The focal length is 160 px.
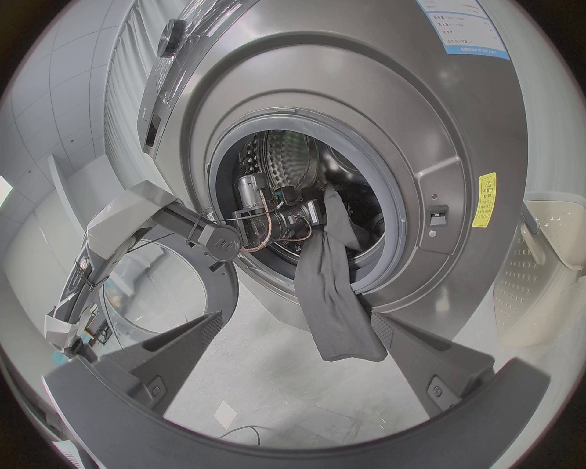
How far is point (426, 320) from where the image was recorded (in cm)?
21.1

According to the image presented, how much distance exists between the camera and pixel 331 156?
1.278 feet

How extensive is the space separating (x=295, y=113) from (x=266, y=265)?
0.305 m

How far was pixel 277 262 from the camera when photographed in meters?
0.373

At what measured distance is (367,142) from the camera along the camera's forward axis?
0.116 meters

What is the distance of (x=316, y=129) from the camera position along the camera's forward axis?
0.127 m

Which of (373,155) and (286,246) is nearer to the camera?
(373,155)

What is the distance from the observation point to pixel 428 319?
0.206m

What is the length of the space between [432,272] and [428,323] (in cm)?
15.2

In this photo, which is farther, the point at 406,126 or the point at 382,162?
the point at 382,162

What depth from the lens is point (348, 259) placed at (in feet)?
1.024

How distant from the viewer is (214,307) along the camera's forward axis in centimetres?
36.0

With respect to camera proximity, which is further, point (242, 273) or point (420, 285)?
point (242, 273)

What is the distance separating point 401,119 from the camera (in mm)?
91

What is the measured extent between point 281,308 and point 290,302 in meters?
0.100

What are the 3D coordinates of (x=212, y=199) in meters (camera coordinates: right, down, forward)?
(-0.147, -0.065, 0.269)

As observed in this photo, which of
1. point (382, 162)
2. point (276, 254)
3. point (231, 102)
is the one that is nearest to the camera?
point (382, 162)

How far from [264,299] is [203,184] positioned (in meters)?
0.399

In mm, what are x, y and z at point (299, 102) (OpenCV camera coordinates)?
(6, -121, 119)

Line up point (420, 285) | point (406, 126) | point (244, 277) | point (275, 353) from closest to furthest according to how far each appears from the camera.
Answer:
point (406, 126) < point (420, 285) < point (244, 277) < point (275, 353)

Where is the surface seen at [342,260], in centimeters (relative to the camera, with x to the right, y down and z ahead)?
(9.4, 4.9, 29.3)

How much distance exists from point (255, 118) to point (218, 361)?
0.871 meters

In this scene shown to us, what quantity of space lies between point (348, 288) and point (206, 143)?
332 mm
